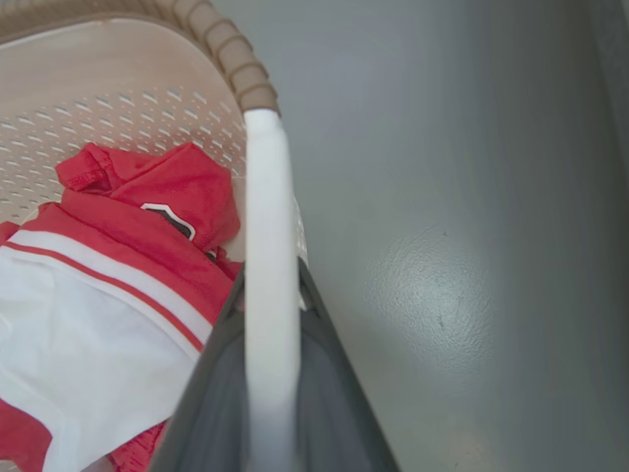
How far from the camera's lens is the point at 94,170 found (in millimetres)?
184

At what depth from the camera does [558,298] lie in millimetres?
253

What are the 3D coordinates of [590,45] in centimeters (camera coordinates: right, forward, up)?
(18.5, 26.2, 12.9)

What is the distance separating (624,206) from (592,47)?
10.9 centimetres

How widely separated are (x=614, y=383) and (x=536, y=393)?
4.4 cm

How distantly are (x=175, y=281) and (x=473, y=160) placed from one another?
220mm

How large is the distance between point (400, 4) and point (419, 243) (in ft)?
0.614

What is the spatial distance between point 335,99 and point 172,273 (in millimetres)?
195

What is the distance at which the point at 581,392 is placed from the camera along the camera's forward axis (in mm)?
246

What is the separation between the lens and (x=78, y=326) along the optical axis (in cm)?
15.6

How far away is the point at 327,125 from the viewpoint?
11.25 inches

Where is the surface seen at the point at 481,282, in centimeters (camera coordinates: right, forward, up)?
(11.2, 26.2, -3.2)

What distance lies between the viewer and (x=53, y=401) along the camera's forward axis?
0.159 metres

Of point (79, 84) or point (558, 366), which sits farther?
point (558, 366)

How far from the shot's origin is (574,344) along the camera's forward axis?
0.249m

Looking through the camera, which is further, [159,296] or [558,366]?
[558,366]

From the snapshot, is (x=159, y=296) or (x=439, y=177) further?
(x=439, y=177)

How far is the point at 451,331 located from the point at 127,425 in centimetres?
21.1

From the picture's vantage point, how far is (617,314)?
24.6 centimetres

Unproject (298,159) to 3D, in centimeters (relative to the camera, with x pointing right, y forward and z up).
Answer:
(-1.3, 28.4, 6.0)

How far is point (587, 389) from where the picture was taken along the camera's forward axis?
24.6cm
